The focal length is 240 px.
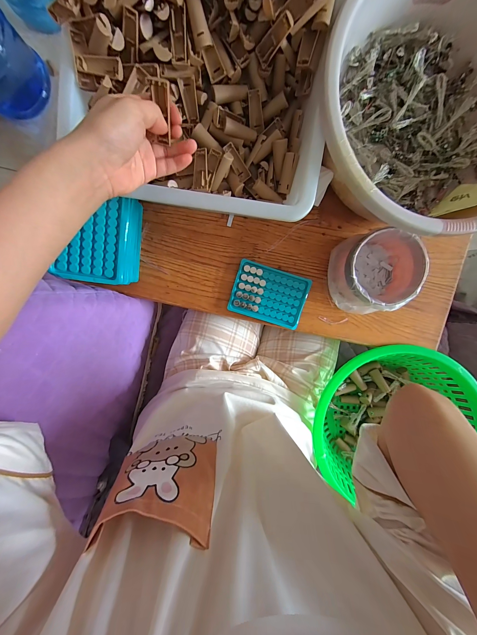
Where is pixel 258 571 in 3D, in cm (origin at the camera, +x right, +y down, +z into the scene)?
(1.5, 19.3, 18.1)

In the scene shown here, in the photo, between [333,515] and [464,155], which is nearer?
[333,515]

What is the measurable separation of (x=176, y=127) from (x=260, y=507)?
39.4 centimetres

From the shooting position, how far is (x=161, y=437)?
0.31 m

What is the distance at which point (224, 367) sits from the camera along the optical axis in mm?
462

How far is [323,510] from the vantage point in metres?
0.24

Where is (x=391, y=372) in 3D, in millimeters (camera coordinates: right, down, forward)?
(335, 121, 522)

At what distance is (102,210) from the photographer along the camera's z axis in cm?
32.0

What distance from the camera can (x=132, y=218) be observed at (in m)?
0.35

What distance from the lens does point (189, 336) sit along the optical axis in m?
0.48

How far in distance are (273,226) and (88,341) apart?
0.35 metres

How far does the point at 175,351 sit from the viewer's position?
491 mm

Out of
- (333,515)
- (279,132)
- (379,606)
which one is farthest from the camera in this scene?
(279,132)

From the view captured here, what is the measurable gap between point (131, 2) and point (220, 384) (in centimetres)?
50.7

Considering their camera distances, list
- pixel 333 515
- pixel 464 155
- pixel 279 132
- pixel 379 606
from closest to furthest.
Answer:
pixel 379 606 < pixel 333 515 < pixel 279 132 < pixel 464 155

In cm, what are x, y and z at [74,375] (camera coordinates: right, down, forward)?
(-21.8, 7.7, 31.9)

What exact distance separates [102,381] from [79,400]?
0.159 feet

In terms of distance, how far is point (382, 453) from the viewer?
0.24 meters

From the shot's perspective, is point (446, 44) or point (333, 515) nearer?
point (333, 515)

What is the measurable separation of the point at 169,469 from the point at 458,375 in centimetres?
51.4

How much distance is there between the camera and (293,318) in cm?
43.5

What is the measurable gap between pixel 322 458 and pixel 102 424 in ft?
1.29
